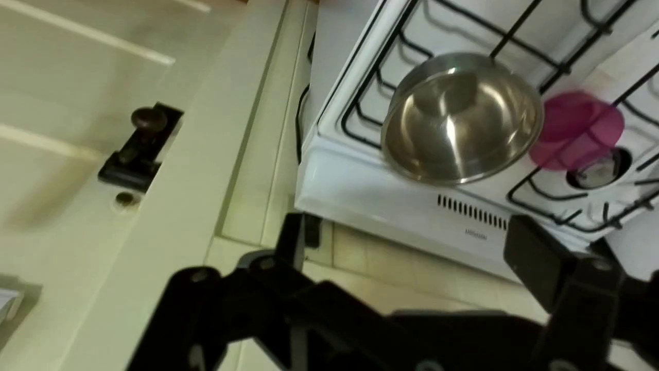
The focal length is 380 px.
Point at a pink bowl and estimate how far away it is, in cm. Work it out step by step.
Pixel: (576, 129)
Edges: (566, 170), (591, 94)
Size in the image = sqrt((591 - 566)^2 + (170 - 94)^2) = 80 px
Real size ≈ 10.5 cm
Depth = focal length * real size / size in the image = 380 * 10.5 / 80 = 49.9 cm
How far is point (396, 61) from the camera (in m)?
0.498
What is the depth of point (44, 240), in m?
0.538
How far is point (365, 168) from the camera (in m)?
0.658
